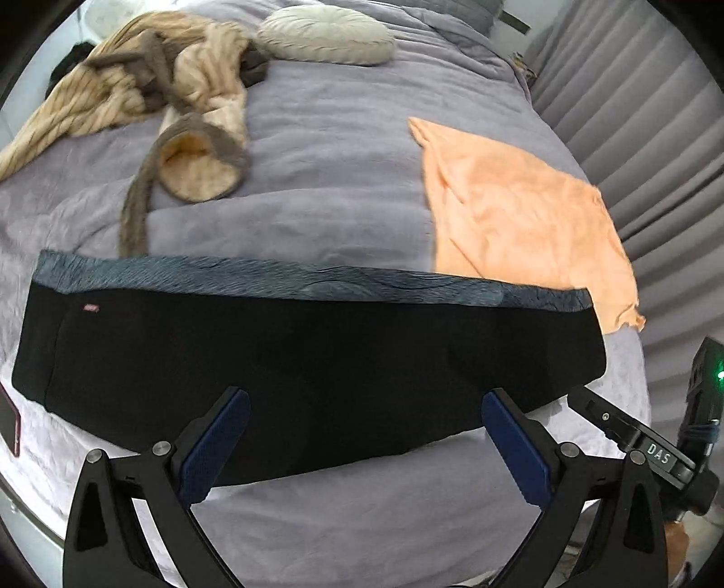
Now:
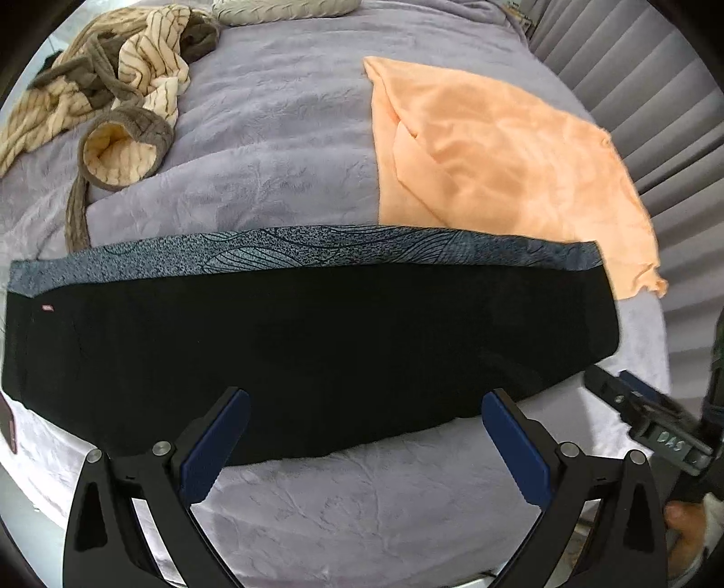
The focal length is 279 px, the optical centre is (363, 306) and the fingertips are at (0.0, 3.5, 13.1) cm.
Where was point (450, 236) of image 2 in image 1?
[486, 285]
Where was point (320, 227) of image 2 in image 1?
[396, 271]
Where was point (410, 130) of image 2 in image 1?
[458, 197]
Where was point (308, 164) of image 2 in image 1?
[383, 216]
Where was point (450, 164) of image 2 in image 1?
[485, 227]
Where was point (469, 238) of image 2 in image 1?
[499, 287]
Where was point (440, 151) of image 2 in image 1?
[478, 215]
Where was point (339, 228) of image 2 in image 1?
[412, 273]
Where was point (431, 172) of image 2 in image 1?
[473, 233]
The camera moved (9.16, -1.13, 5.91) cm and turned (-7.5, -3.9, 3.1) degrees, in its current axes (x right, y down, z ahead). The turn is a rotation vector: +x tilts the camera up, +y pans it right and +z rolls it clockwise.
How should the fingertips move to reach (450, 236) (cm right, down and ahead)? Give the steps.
Same point in image 1: (486, 285)
Lens distortion: too large to triangulate
Depth by eye ≈ 23.6 cm
Right of the camera ≈ 7.8 cm
Down from the camera ≈ -6.3 cm
Offset = (right, down, depth) - fingertips = (7.8, -6.3, 23.6) - (0.0, 3.5, 13.1) = (7.8, -9.8, 10.5) cm
Between the fingers? no
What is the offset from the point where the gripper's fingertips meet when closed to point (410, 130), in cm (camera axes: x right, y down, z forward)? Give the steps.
Same point in image 1: (458, 197)
Lens distortion: noticeable, but triangulation still works here
With the camera's turn undone = (458, 197) rotated by (7.5, 3.9, -3.1) degrees = (479, 143)
Parallax in x = 479 - 410 = 69 px
Pixels from centre = 479 - 363 = 116 px
Depth = (focal length × move right - pixels from centre × move ahead) / parallax = (279 × 9.16 - 116 × 5.91) / 69 = (2555.64 - 685.56) / 69 = 1870.08 / 69 = 27.1 cm
Right of the camera ≈ 5.4 cm
Down from the camera ≈ -20.2 cm
Offset = (right, down, depth) - fingertips = (5.4, -20.2, 27.1) - (0.0, 3.5, 13.1) = (5.4, -23.7, 14.0) cm
Between the fingers? no
